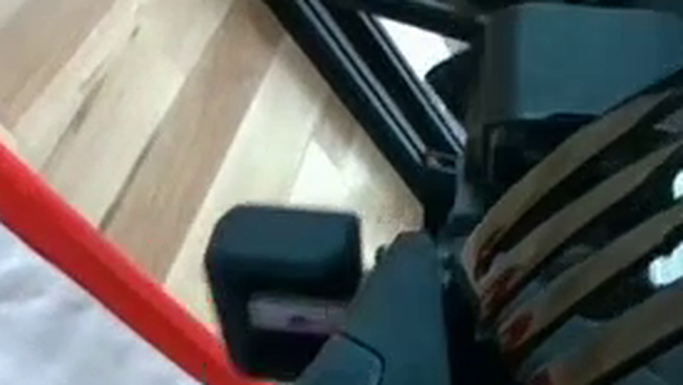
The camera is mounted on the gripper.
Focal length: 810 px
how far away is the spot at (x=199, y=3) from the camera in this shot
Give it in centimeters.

46.8

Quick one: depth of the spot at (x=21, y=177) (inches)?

12.5

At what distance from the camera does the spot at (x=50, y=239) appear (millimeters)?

328

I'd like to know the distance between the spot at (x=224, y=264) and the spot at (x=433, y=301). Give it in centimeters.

14.5

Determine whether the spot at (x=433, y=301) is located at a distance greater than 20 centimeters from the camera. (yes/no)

no

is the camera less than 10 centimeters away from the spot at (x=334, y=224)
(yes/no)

no

